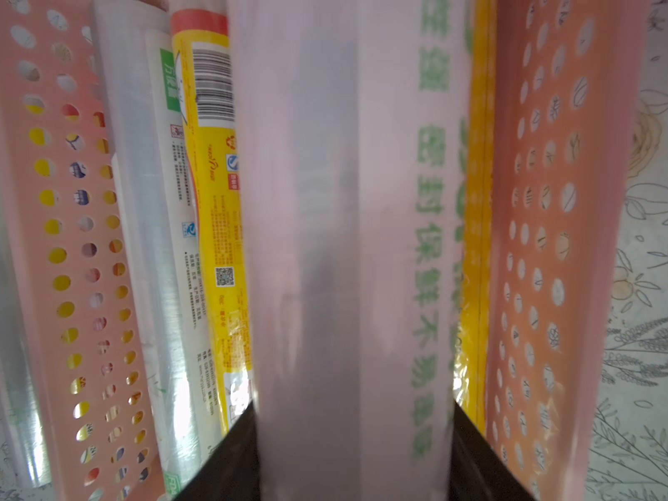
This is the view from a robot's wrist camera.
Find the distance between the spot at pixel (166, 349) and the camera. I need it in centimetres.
Somewhere near 18 centimetres.
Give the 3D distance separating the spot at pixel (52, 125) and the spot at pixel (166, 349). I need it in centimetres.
I get 13 centimetres.
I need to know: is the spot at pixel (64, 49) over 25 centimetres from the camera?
No
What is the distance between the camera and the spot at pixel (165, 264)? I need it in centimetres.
I'd estimate 18 centimetres.
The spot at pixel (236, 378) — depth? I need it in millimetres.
177 millimetres, roughly.
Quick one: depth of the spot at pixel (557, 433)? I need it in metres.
Approximately 0.09 metres.
